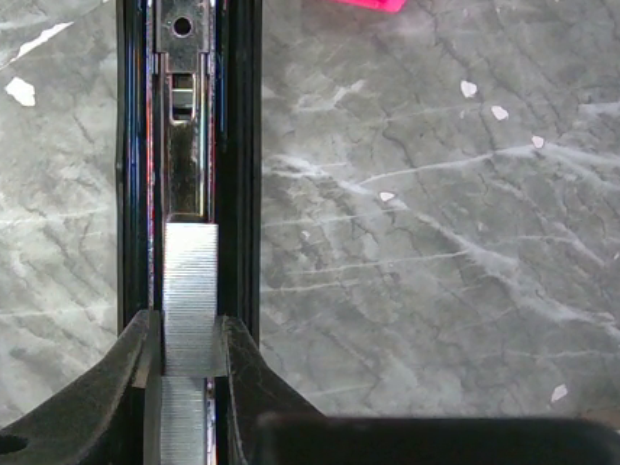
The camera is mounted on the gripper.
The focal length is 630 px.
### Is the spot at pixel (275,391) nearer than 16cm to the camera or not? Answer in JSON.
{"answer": true}

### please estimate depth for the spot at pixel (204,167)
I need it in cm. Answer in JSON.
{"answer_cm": 14.6}

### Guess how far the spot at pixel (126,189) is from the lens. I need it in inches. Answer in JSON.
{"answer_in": 6.1}

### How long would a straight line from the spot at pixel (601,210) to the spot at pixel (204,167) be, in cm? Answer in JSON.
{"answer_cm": 11.2}

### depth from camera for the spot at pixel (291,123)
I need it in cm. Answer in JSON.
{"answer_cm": 17.3}

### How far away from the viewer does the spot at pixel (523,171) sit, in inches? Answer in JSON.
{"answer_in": 7.2}

